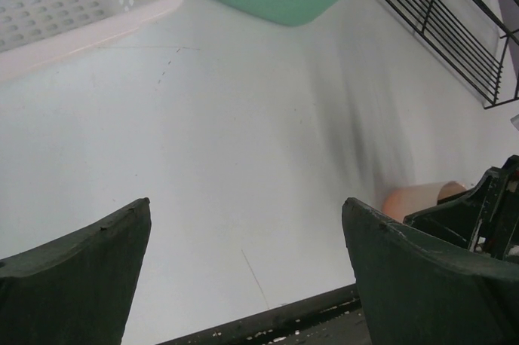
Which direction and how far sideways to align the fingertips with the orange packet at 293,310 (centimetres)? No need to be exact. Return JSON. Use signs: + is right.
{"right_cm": null}
